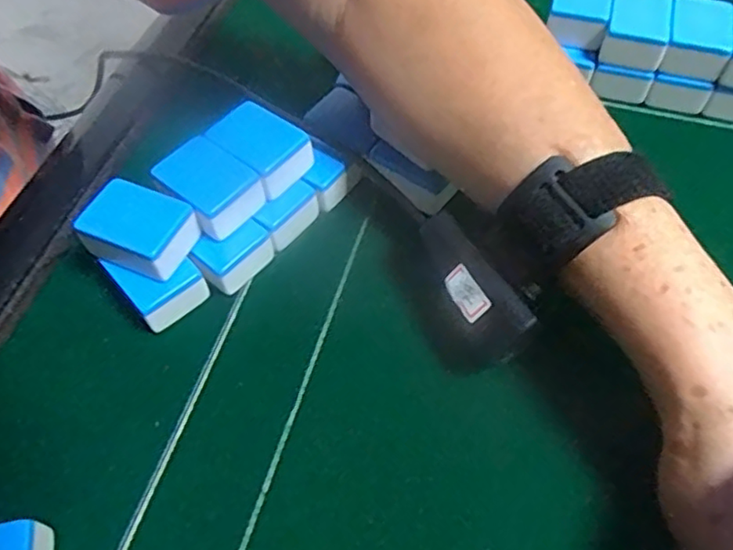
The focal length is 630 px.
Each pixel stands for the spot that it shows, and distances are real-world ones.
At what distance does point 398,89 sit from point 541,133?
0.07 meters

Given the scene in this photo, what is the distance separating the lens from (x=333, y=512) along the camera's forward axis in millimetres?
267

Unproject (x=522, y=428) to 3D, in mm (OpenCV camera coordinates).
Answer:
(72, 70, 287)

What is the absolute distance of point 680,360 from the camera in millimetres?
222

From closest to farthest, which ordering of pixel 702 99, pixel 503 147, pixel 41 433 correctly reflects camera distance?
pixel 503 147
pixel 41 433
pixel 702 99

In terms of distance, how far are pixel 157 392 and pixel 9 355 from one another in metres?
0.08

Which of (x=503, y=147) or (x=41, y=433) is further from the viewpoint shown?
(x=41, y=433)

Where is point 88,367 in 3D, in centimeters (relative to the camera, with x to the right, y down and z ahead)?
(-13.5, 4.5, 30.4)

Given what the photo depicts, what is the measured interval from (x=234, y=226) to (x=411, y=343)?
0.343 ft

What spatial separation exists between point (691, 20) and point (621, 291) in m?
0.22

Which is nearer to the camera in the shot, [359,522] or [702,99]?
[359,522]

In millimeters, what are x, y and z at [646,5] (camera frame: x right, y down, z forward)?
(165, -159, 369)

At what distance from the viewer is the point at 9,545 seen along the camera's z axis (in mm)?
238

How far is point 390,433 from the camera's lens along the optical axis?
0.936ft

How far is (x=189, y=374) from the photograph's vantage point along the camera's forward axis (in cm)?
30.0

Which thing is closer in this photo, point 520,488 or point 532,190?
point 532,190

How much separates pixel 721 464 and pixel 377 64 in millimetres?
209

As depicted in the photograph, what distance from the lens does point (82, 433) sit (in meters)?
0.28

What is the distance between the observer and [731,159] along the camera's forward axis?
390 millimetres

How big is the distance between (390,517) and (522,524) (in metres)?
0.06

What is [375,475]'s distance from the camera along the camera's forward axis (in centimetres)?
27.5

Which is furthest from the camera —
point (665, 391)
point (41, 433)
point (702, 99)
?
point (702, 99)

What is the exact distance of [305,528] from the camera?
0.26 meters
